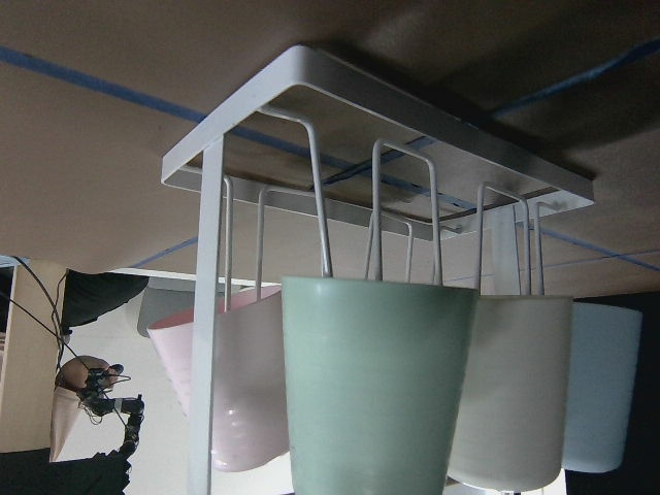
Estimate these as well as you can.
Q: How much farther away does the point at <140, 107> sit than the point at <394, 398> in centimeters?
A: 5.0 centimeters
Q: Report the depth value at the point at <351, 69>. I need it in centimeters.
A: 17.3 centimeters
Q: I'm trying to figure out if the point at <315, 326> or the point at <97, 266> is closer to the camera. Which?
A: the point at <315, 326>
